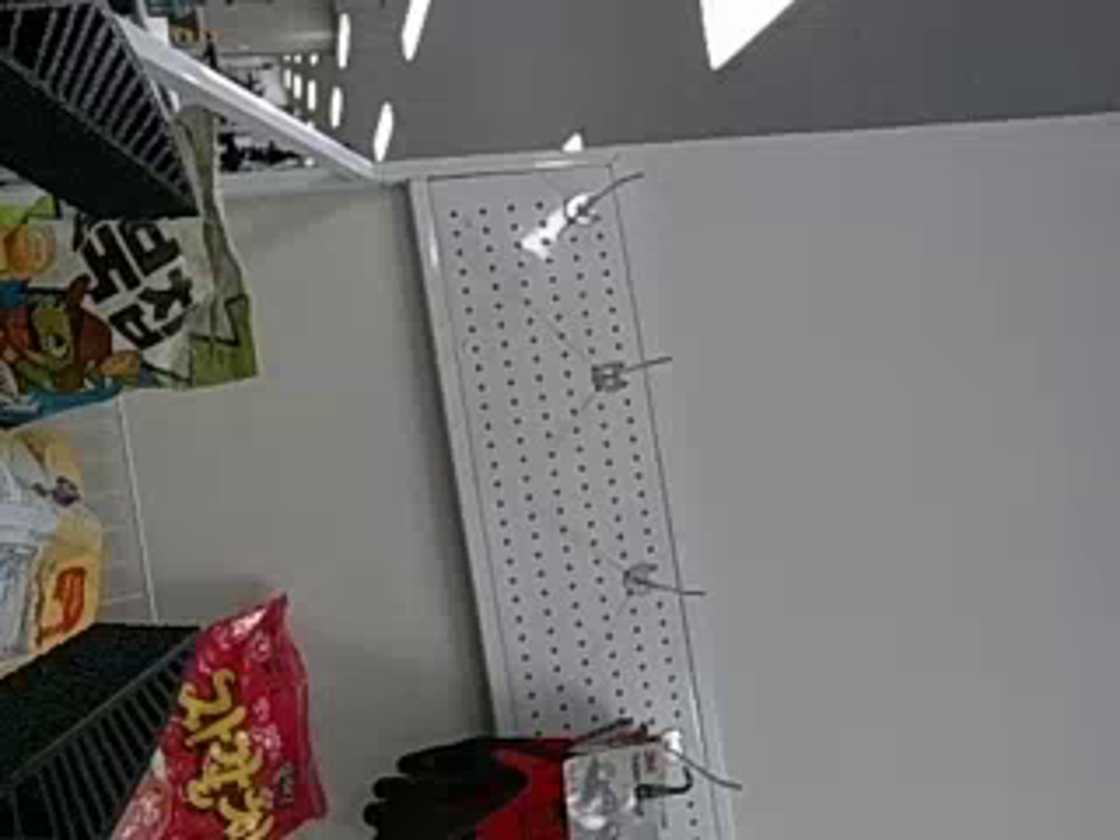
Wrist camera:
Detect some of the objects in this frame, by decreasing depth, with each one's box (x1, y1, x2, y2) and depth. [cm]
- metal pegboard hook: [592, 357, 672, 392], 66.5 cm
- metal pegboard hook: [518, 172, 644, 262], 66.2 cm
- metal pegboard hook: [623, 564, 707, 598], 66.0 cm
- white pegboard: [413, 168, 718, 766], 65.1 cm
- red black glove: [364, 738, 570, 840], 55.5 cm
- red snack bag: [112, 595, 326, 840], 53.8 cm

